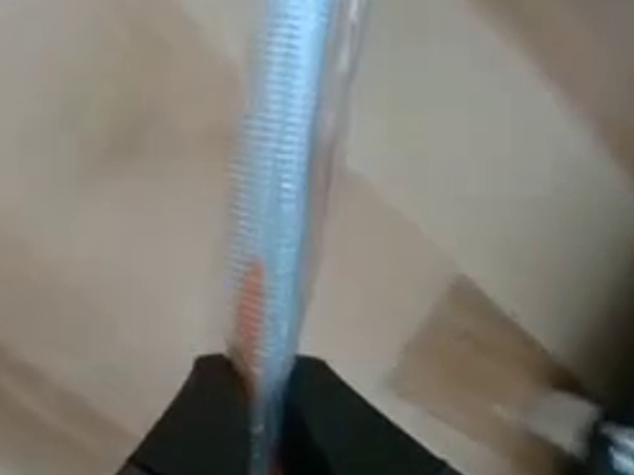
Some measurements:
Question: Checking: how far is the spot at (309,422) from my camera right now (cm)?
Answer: 8.5cm

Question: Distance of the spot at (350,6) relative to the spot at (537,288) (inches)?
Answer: 3.0in

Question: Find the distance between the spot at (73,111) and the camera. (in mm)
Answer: 143mm

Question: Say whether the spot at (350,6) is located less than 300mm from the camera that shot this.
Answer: yes

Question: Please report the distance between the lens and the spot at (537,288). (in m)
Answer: 0.197m

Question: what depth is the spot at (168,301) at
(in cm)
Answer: 15.6cm

